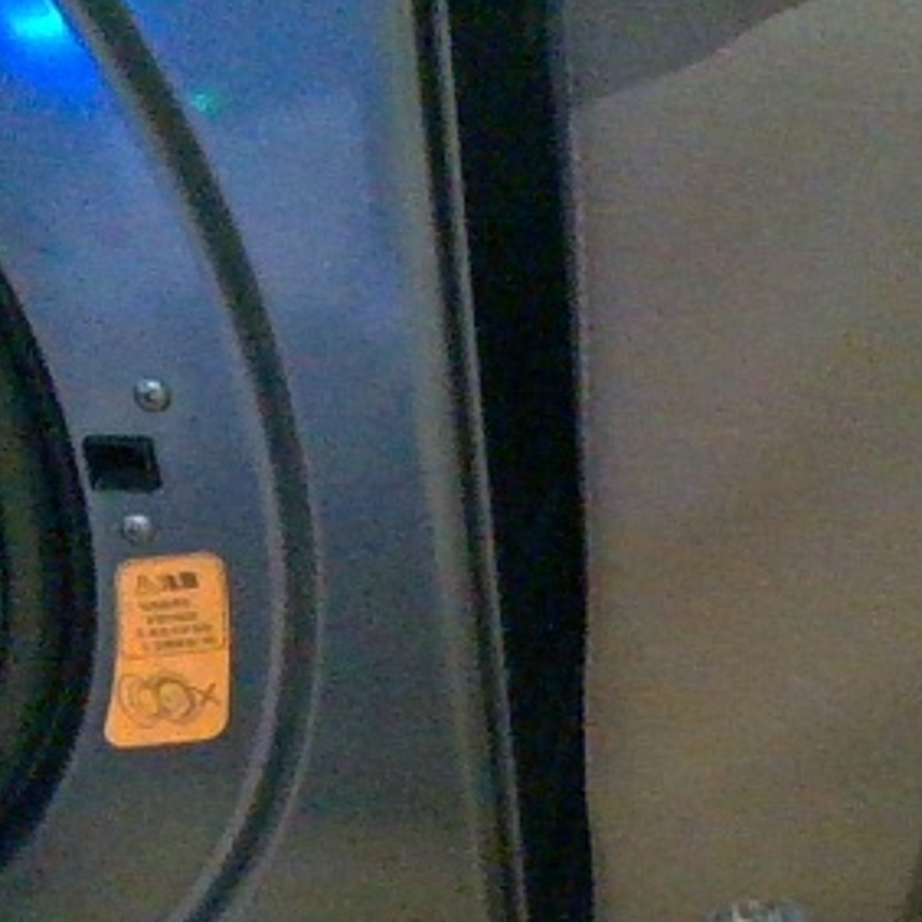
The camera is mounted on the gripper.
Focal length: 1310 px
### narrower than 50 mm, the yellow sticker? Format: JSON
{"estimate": true}

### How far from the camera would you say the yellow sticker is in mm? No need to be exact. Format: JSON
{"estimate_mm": 375}

